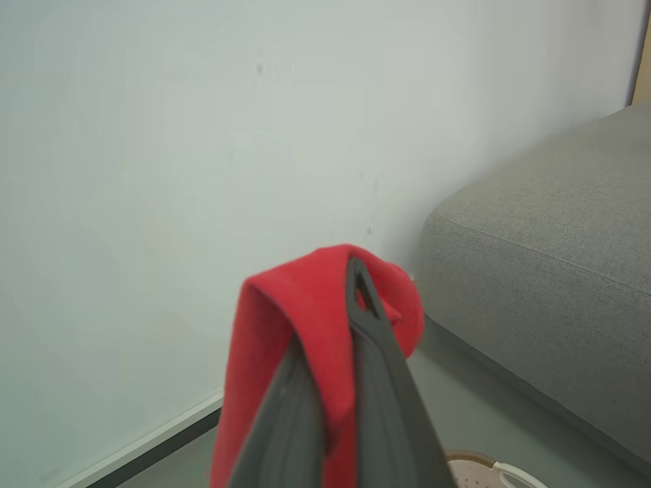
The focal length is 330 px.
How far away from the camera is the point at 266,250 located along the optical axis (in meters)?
0.58

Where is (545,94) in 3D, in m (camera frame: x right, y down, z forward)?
(0.614, -0.418, 0.879)

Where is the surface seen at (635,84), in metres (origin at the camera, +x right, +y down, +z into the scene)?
(1.181, -0.615, 1.157)

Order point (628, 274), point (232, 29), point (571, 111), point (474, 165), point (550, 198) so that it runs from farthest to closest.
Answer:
1. point (571, 111)
2. point (474, 165)
3. point (550, 198)
4. point (232, 29)
5. point (628, 274)

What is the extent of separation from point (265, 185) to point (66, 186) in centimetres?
26.4

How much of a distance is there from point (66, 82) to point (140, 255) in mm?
228

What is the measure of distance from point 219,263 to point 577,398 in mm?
564

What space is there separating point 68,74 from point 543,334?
0.68 m

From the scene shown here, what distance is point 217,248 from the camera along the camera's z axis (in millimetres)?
535

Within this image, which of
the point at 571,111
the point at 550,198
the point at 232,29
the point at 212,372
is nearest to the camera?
the point at 232,29

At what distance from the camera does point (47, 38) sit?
357mm

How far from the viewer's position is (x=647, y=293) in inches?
13.50

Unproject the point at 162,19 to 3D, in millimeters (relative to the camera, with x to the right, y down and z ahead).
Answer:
(-200, -276, 408)

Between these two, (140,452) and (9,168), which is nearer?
(9,168)

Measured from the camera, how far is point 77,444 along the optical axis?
1.668ft

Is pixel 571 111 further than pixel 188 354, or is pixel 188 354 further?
pixel 571 111

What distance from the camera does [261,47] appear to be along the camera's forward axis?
0.48m

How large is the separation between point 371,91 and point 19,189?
21.05 inches

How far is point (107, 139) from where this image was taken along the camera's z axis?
1.364 feet

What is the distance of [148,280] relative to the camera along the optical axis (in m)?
0.49

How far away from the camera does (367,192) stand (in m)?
0.66

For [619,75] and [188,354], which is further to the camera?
[619,75]

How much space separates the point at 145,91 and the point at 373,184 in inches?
16.21
